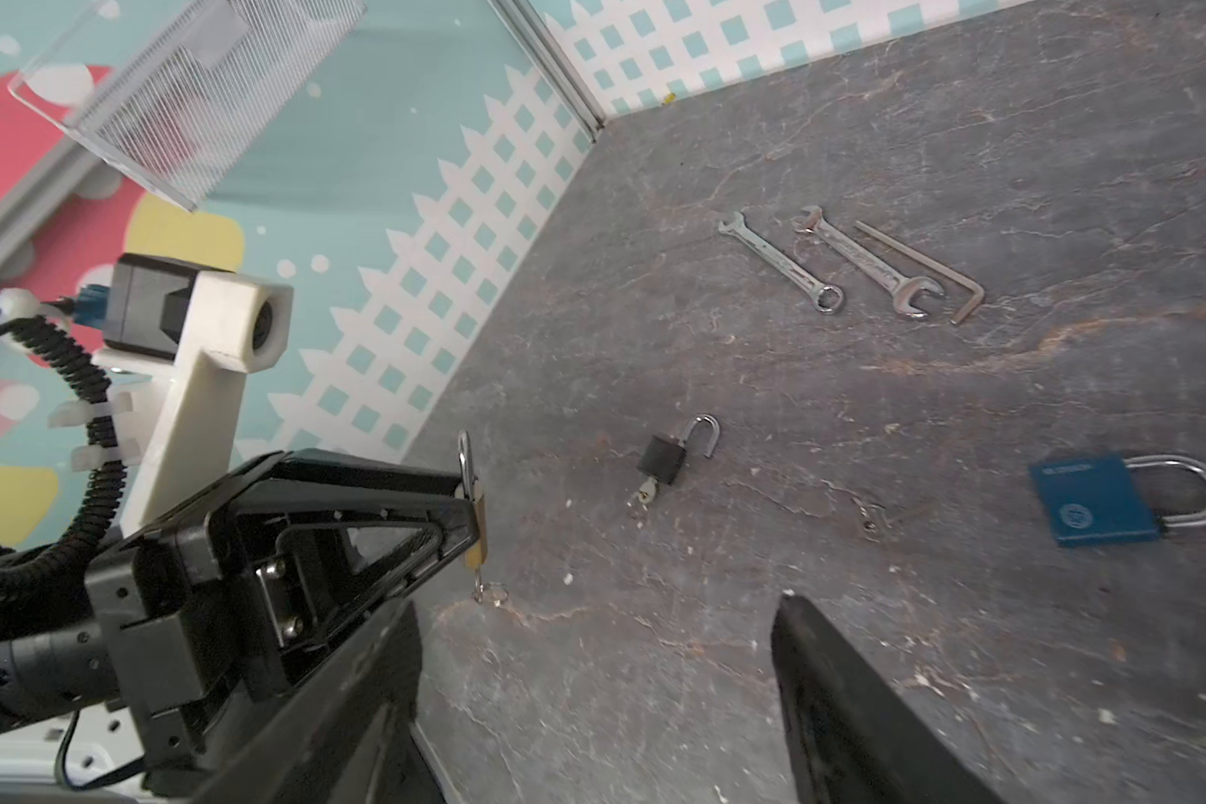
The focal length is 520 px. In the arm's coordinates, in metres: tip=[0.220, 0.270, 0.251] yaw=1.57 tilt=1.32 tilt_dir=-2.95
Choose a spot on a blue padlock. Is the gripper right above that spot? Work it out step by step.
Blue padlock: pixel (1086, 488)
Where the gripper would land: (909, 784)
Offset right in the picture ~ 0.119 m
Offset up in the picture ~ 0.090 m
Picture right, in the arm's axes = (cos(yaw), sin(yaw)) = (cos(1.57), sin(1.57)) = (0.001, 1.000)
Picture up, in the arm's axes = (-sin(yaw), cos(yaw)) = (-1.000, 0.001)
Move = offset right * picture right + offset up * picture up = 0.119 * (0.001, 1.000) + 0.090 * (-1.000, 0.001) = (-0.090, 0.119) m
Target = tip + move = (0.220, 0.270) + (-0.090, 0.119) = (0.130, 0.389) m
Distance to move = sqrt((-0.090)**2 + 0.119**2) = 0.149 m
Lined up (within 0.02 m)? 0.149 >= 0.02, so no
